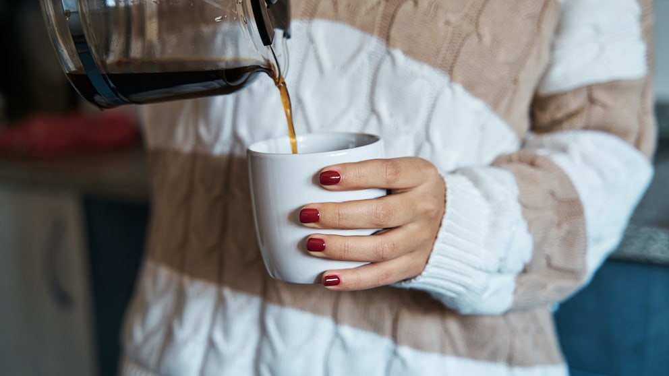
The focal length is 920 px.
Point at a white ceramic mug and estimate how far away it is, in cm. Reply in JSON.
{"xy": [299, 191], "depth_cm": 57.2}
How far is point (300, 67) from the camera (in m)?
0.733
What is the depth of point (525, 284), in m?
0.709
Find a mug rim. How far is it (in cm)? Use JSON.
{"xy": [316, 134], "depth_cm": 64.6}
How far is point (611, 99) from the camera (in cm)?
73.5
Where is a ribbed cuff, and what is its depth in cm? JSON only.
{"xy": [459, 251], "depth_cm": 64.0}
